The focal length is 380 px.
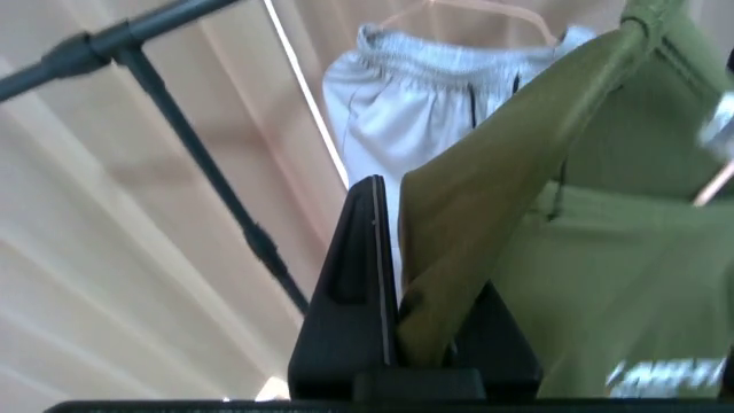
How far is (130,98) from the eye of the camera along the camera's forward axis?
2.136 ft

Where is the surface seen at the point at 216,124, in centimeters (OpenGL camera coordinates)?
(-27.3, 15.5, -69.6)

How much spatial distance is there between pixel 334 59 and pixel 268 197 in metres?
0.323

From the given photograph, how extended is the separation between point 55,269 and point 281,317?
54.3 cm

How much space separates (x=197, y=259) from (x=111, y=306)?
0.845 feet

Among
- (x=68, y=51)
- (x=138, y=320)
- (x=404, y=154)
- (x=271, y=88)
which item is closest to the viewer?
(x=68, y=51)

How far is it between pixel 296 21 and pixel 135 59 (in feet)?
1.129

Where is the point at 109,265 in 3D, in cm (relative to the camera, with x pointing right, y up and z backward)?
(-57.4, -13.4, -84.0)

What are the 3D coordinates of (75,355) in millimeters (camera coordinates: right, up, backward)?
(-758, -393, -974)

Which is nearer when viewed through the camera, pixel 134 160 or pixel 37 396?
pixel 134 160

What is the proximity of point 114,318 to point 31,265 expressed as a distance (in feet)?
0.725

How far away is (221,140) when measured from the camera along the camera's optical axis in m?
0.715

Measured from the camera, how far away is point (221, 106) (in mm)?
680

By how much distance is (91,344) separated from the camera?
3.163ft

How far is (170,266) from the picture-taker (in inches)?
34.32

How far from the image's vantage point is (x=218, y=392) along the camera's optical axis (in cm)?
120.9

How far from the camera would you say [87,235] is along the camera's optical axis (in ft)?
2.602

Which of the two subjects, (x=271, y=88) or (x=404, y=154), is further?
(x=271, y=88)

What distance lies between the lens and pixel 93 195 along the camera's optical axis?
74.6cm

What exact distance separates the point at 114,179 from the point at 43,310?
413 millimetres

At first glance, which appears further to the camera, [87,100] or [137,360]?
[137,360]

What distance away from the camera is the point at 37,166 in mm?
699

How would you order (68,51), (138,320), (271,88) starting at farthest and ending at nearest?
(138,320) > (271,88) > (68,51)
